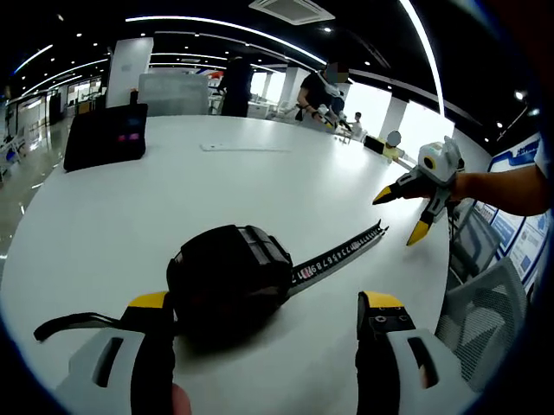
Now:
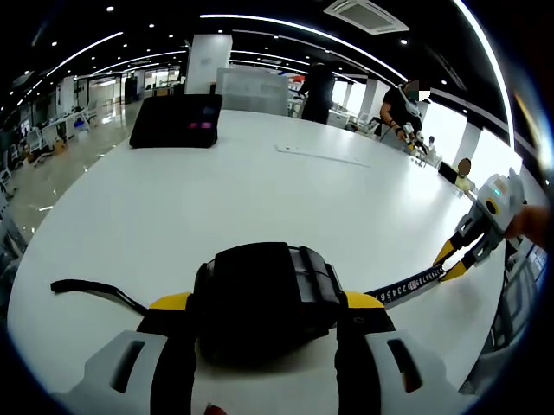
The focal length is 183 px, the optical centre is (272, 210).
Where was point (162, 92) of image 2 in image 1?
[84, 106]
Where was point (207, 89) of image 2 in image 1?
[127, 97]
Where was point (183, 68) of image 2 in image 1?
[104, 78]
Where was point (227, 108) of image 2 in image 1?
[151, 115]
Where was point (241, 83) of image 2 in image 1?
[163, 87]
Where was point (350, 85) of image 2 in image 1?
[269, 75]
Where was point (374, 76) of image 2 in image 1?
[294, 64]
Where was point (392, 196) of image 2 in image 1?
[319, 174]
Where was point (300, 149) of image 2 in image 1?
[225, 145]
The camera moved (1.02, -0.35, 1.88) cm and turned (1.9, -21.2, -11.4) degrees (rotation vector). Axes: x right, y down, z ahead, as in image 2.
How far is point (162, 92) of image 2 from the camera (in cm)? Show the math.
Match in image 1: (84, 106)
Lens distortion: too large to triangulate
Depth: about 371.5 cm
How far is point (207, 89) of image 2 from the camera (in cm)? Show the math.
Match in image 1: (127, 97)
Lens distortion: too large to triangulate
Depth: about 325.2 cm
